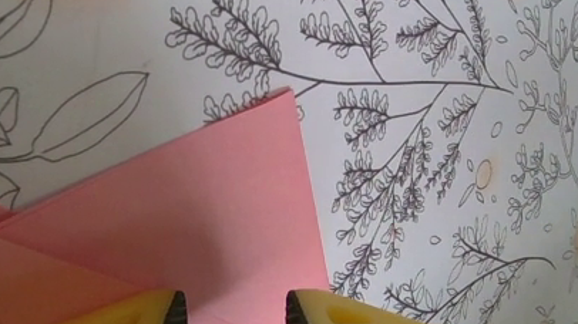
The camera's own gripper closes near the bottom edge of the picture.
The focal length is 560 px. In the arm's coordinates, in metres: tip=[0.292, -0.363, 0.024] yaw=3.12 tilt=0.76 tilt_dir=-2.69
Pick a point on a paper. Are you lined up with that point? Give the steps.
Paper: at (212, 219)
Where the gripper would land if it went straight down: (207, 296)
Offset right in the picture ≈ 0.002 m
Offset up in the picture ≈ 0.014 m
Picture right, in the arm's axes = (cos(yaw), sin(yaw)) = (cos(3.12), sin(3.12)) = (-1.000, 0.022)
Picture up, in the arm's axes = (-sin(yaw), cos(yaw)) = (-0.022, -1.000)
Move = offset right × picture right + offset up × picture up = 0.002 × (-1.000, 0.022) + 0.014 × (-0.022, -1.000) = (-0.002, -0.014) m
Target = tip + move = (0.292, -0.363) + (-0.002, -0.014) = (0.290, -0.377) m
Length of the move = √((-0.002)² + (-0.014)²) = 0.014 m
Lined up (within 0.02 m)? 0.014 < 0.02, so yes
